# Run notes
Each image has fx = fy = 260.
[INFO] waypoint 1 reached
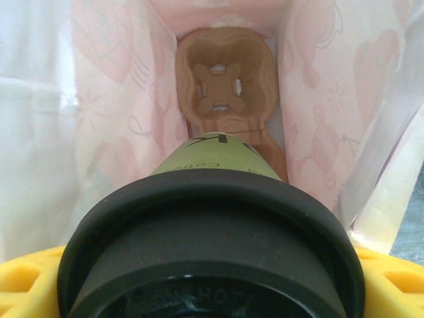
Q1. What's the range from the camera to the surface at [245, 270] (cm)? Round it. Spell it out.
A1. Five centimetres.

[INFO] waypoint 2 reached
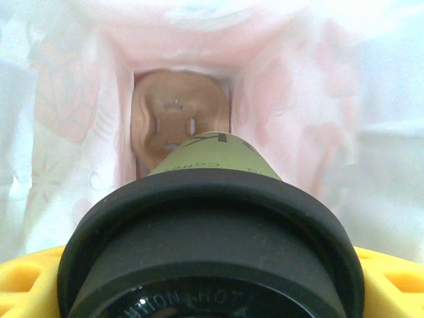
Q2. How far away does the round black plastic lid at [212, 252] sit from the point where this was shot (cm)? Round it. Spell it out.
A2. Five centimetres.

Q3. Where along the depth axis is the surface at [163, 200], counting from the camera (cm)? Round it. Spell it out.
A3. Six centimetres.

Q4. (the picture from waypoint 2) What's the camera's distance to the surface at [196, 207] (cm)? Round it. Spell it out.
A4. Six centimetres.

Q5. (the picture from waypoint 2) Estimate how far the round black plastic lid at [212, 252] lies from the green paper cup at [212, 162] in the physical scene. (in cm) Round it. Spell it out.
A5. Four centimetres.

